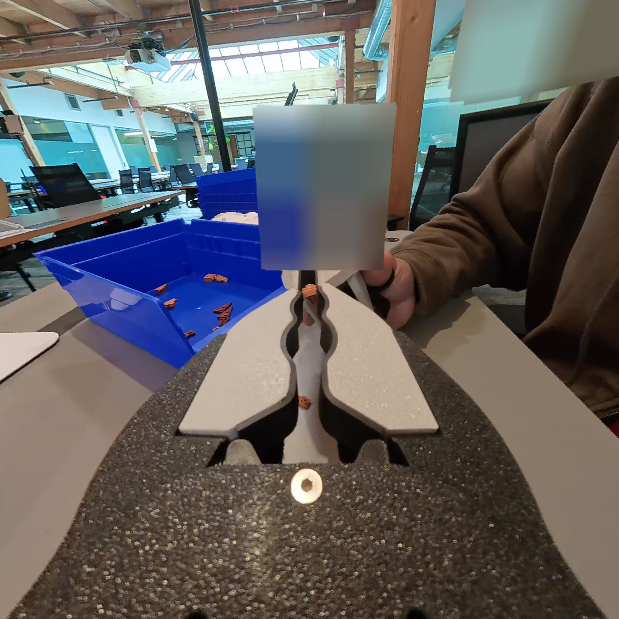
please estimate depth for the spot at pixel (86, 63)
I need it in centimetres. 469.8cm.
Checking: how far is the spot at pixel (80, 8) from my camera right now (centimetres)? 413.6cm.
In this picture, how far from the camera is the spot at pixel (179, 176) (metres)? 4.350m.
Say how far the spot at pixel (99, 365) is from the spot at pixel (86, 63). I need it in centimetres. 735.5cm.
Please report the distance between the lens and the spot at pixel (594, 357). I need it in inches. 9.2in.
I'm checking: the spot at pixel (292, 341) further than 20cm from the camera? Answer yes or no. No.
